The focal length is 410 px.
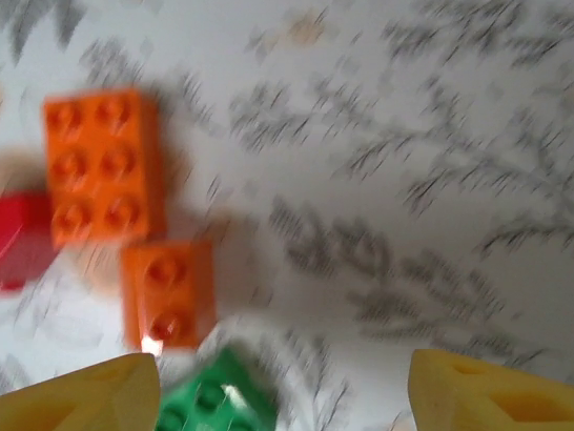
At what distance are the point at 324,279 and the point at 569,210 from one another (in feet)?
0.285

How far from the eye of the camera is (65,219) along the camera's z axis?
127 mm

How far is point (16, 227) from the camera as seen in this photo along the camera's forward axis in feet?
0.386

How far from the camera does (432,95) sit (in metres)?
0.142

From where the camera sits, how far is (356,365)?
14.5 centimetres

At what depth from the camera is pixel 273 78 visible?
0.145 meters

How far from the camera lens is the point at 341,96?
14.4 cm

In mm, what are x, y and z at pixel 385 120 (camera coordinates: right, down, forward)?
(34, -33, 143)

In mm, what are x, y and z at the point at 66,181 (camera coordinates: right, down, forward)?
(-69, -11, 127)

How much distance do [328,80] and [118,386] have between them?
0.115 meters

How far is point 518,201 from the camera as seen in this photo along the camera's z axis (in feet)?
0.464

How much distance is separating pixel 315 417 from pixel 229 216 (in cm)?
7.8

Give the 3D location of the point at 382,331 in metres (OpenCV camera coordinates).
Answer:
(0.033, 0.041, 0.144)

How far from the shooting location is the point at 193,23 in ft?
0.478

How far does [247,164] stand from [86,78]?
6.8 centimetres

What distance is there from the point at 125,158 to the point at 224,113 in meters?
0.039

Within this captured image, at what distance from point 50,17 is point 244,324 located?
0.437 feet

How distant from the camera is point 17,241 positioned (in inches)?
4.68
